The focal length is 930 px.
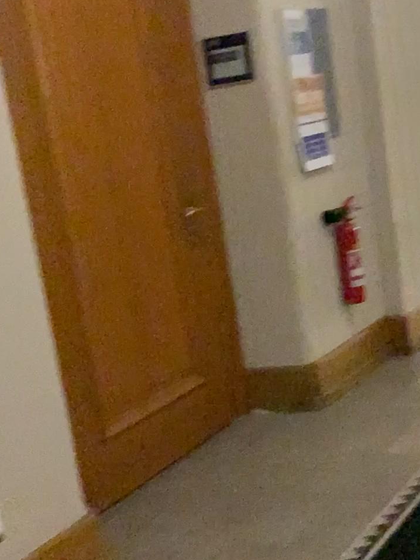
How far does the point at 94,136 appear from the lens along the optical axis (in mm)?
3646

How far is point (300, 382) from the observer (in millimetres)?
4333

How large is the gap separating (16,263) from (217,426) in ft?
5.74

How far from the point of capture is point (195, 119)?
4198 mm

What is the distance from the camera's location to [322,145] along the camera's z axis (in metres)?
4.58

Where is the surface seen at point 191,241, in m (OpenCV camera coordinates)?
(-0.08, -0.17, 4.18)

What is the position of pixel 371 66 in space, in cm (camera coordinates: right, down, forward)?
(86, -114, 493)

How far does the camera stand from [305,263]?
4.35m

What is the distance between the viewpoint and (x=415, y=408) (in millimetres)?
4135

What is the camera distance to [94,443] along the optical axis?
356 cm

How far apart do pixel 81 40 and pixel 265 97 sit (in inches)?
37.3

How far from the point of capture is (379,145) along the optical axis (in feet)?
16.2

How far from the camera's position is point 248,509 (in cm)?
339

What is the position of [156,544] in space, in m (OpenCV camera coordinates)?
(-0.19, 0.91, 3.22)
